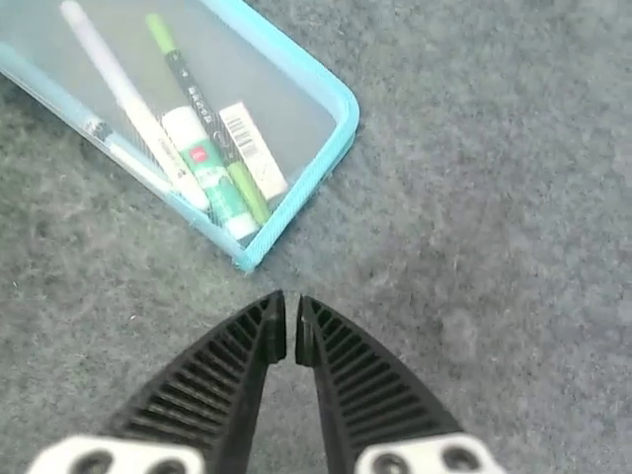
| deeper of the point at 618,240 and the small white eraser at 252,148 | The point at 618,240. |
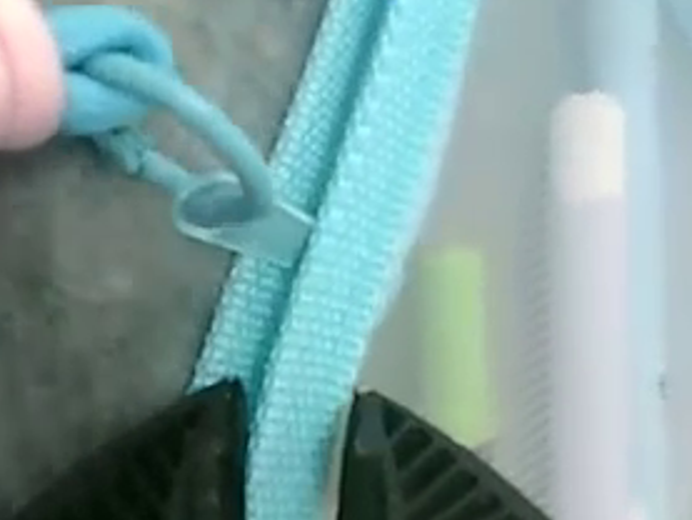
| deeper of the point at 568,26 and the point at 208,433 | The point at 568,26. |
